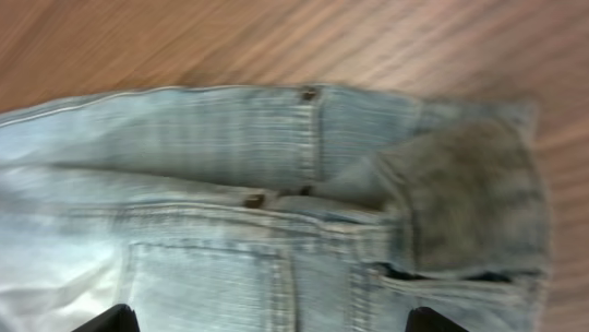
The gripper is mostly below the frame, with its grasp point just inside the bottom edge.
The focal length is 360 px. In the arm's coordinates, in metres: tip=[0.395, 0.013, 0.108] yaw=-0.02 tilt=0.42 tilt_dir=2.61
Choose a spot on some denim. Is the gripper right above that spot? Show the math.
Denim: pixel (331, 168)
Spot straight below the gripper: (339, 224)
Error right in the image: about -0.009 m
Error up in the image: about 0.025 m
Image right, in the arm's axes = (cos(yaw), sin(yaw)) = (cos(-0.02), sin(-0.02)) = (1.000, -0.020)
Image up, in the arm's axes = (-sin(yaw), cos(yaw)) = (0.020, 1.000)
Move = error right * image right + error up * image up = -0.009 * (1.000, -0.020) + 0.025 * (0.020, 1.000) = (-0.008, 0.025) m
Goal = tip + move = (0.395, 0.013) + (-0.008, 0.025) = (0.387, 0.038) m
Distance to move = sqrt((-0.008)^2 + 0.025^2) = 0.026 m
Lined up (within 0.02 m)? 0.026 >= 0.02, so no
